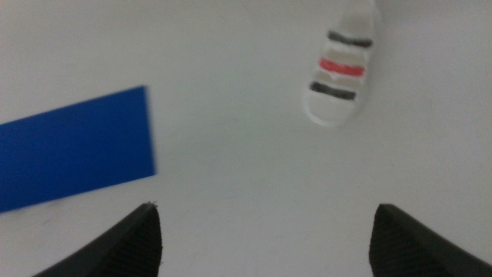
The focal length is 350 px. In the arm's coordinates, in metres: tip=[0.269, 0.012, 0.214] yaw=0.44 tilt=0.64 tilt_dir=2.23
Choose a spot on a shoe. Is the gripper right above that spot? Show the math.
Shoe: at (339, 75)
Spot straight below the gripper: (290, 237)
Gap right in the picture ≈ 0.049 m
Gap up in the picture ≈ 0.133 m
Picture right, in the arm's axes = (cos(yaw), sin(yaw)) = (cos(0.44), sin(0.44)) = (0.905, 0.426)
Picture up, in the arm's axes = (-sin(yaw), cos(yaw)) = (-0.426, 0.905)
Move = gap right × picture right + gap up × picture up = 0.049 × (0.905, 0.426) + 0.133 × (-0.426, 0.905) = (-0.012, 0.141) m
New position = tip + move = (0.269, 0.012) + (-0.012, 0.141) = (0.257, 0.153) m
Distance to move = √((-0.012)² + 0.141²) = 0.142 m
Lined up (within 0.02 m)? 0.142 ≥ 0.02, so no
